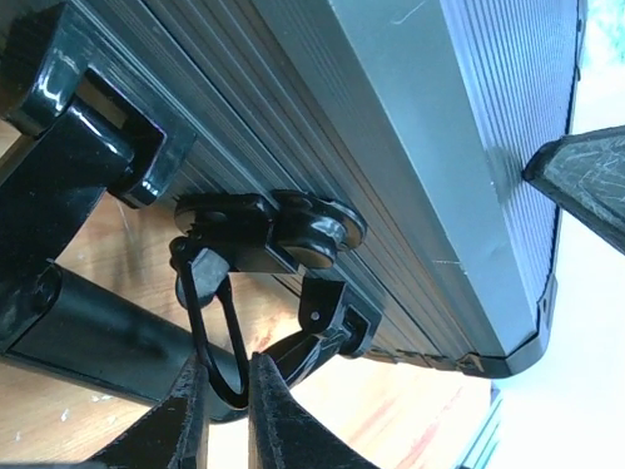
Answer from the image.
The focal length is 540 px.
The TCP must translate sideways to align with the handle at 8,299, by five centimetres to the left.
